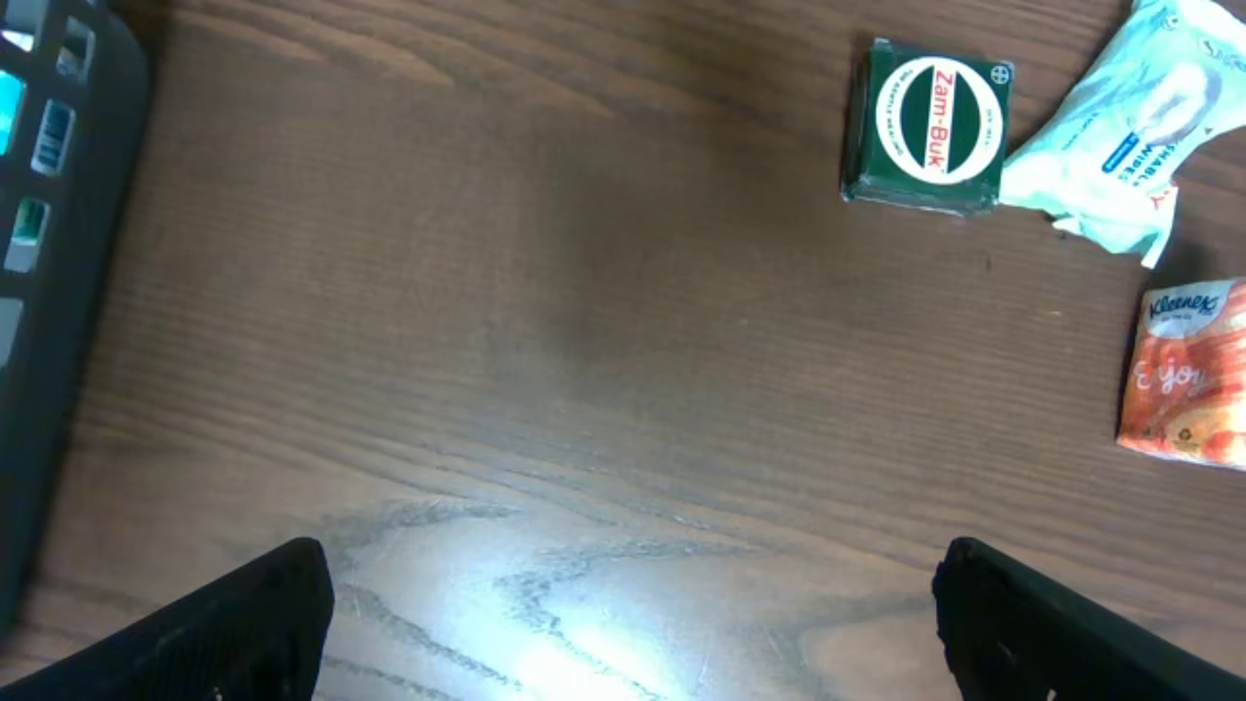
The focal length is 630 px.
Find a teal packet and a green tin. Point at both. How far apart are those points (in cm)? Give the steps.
Teal packet: at (1157, 98), depth ≈ 26.3 cm
Green tin: at (927, 123), depth ≈ 26.5 cm
Gap across the image ≈ 9.7 cm
Depth gap = 26.5 - 26.3 = 0.2 cm
Total distance = √(gap across the image² + depth gap²) = √(9.7² + 0.2²) = 9.7 cm
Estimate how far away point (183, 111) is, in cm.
28.5
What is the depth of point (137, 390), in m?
0.276
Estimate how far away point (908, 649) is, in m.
0.275
